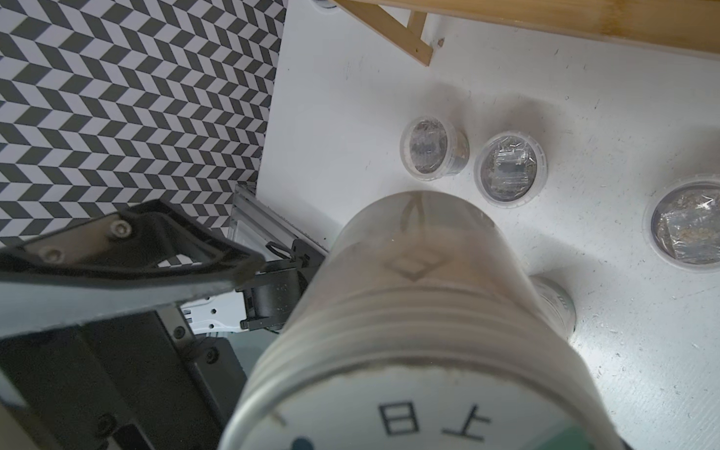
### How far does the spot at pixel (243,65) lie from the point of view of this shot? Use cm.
61.5 cm

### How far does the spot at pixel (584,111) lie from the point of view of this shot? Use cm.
30.8 cm

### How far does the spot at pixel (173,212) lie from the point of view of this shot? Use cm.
14.9 cm

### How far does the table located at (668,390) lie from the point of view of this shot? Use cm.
26.9 cm

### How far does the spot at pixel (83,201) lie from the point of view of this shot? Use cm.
52.6 cm

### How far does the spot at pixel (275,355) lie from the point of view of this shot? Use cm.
6.3 cm

